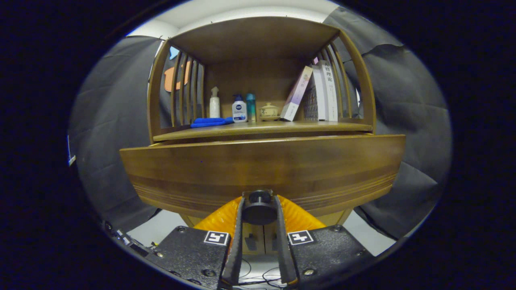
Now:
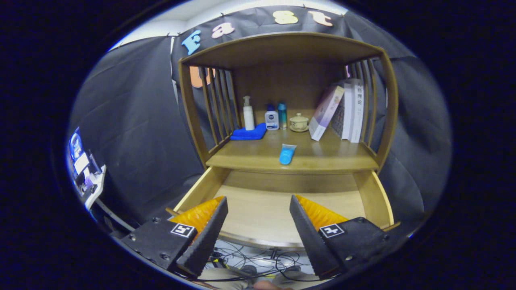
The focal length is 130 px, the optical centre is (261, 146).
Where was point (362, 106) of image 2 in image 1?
[333, 84]
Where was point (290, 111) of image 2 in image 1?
[259, 102]
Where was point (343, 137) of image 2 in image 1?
[320, 117]
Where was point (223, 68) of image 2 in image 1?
[197, 60]
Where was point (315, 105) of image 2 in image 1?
[286, 96]
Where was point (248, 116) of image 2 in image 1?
[213, 106]
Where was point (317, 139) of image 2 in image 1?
[289, 119]
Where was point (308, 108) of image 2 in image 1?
[279, 99]
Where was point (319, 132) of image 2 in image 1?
[292, 111]
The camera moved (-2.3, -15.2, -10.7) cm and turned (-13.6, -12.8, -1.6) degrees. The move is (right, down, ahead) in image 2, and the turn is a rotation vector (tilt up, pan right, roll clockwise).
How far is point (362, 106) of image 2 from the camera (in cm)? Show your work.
Same point in image 1: (333, 84)
Lens distortion: too large to triangulate
Depth ≈ 32.1 cm
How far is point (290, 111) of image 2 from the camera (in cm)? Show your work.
Same point in image 1: (259, 102)
Lens distortion: too large to triangulate
Depth ≈ 57.6 cm
